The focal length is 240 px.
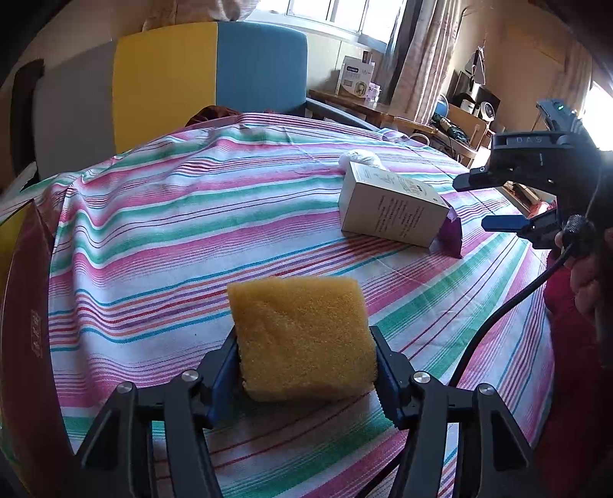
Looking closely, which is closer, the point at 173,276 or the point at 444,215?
the point at 173,276

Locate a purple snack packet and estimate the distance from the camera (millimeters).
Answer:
(452,234), 209 millimeters

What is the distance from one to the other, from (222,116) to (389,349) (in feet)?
2.014

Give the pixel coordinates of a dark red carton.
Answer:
(27, 307)

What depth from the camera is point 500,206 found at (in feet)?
1.326

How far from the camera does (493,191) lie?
48.9 centimetres

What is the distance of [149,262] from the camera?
0.469 ft

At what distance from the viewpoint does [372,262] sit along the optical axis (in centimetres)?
18.6

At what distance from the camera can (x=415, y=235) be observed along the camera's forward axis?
20.6 centimetres

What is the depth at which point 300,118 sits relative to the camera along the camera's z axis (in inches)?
15.52

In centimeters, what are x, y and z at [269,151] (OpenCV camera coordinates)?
(-5.1, -16.8, 30.6)

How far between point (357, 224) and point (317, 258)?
5.6 centimetres

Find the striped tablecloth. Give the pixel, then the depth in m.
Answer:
(184, 215), 0.185 m

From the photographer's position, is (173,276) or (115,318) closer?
(115,318)

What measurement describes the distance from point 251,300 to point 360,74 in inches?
49.19

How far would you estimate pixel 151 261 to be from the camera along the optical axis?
144mm

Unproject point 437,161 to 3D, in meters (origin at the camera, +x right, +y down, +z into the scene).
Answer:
(0.342, -0.276, 0.492)

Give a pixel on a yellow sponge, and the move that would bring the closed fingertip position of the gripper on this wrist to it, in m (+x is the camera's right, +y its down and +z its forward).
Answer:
(303, 337), offset (0.000, -0.005, -0.034)

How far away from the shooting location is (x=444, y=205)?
0.602 feet

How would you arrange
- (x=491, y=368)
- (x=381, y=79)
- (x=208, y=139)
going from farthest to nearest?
(x=381, y=79) → (x=208, y=139) → (x=491, y=368)

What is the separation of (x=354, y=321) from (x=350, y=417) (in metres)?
0.052

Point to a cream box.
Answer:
(391,207)

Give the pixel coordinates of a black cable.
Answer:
(498, 314)
